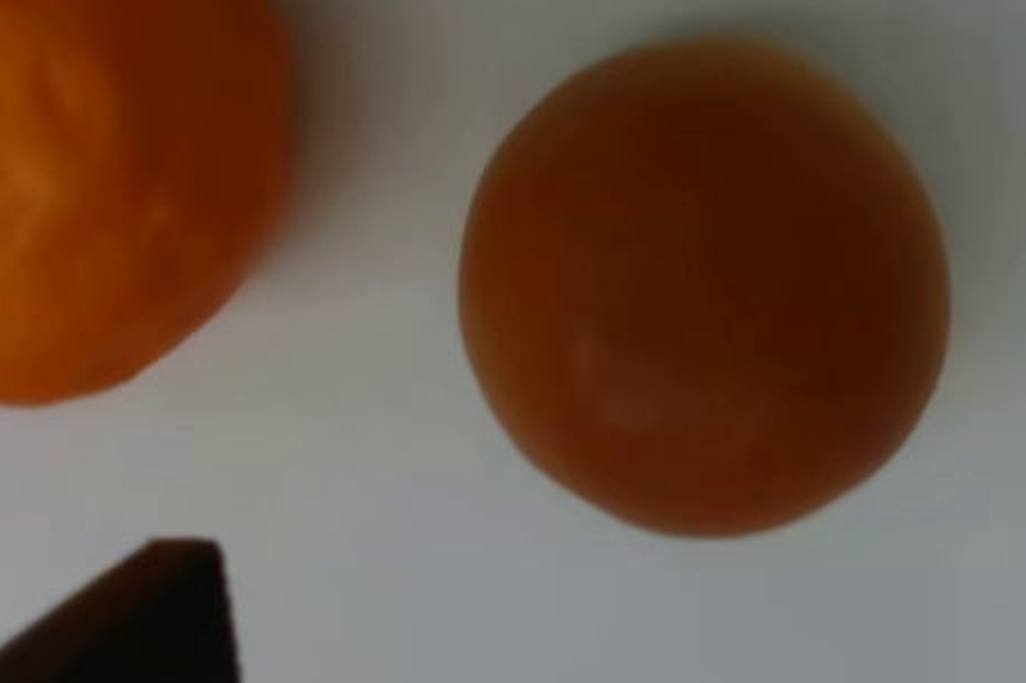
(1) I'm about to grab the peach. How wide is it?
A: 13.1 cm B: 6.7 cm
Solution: B
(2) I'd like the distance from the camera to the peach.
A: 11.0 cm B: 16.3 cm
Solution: B
